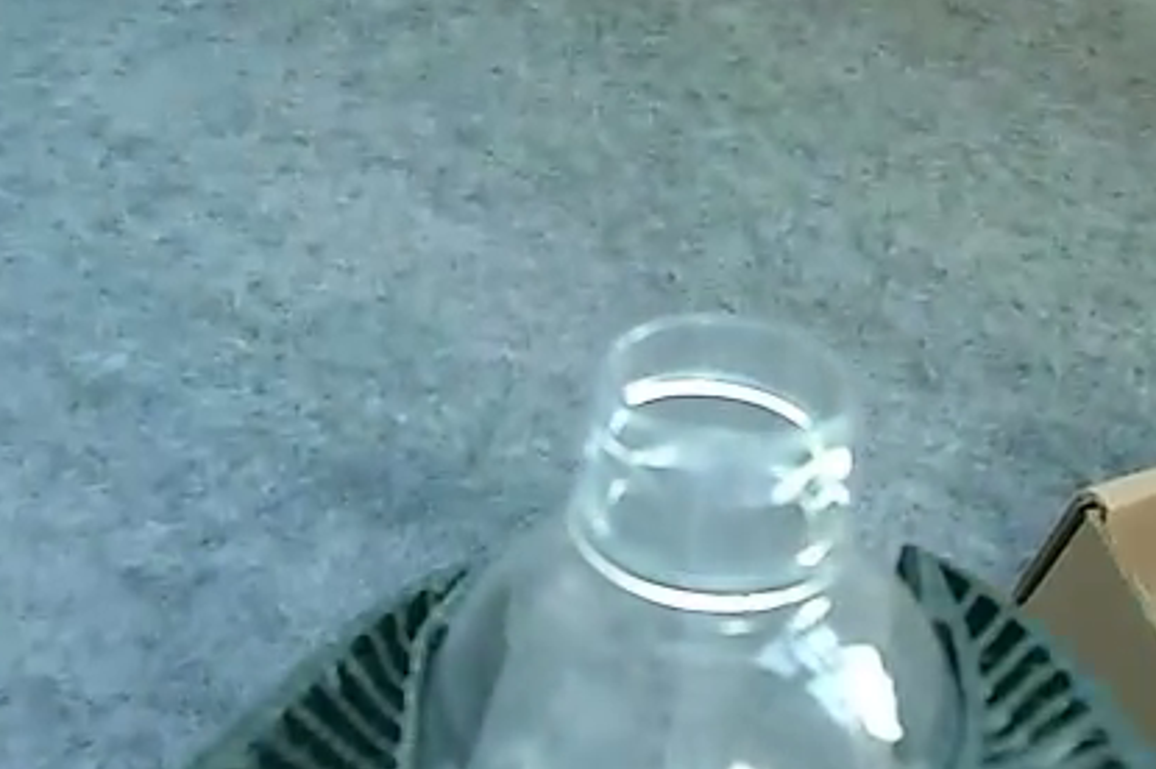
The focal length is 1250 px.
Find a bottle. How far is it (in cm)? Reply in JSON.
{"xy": [692, 709], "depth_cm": 10.0}
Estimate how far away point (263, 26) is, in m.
0.347
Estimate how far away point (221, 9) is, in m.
0.350
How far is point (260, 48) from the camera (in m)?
0.341
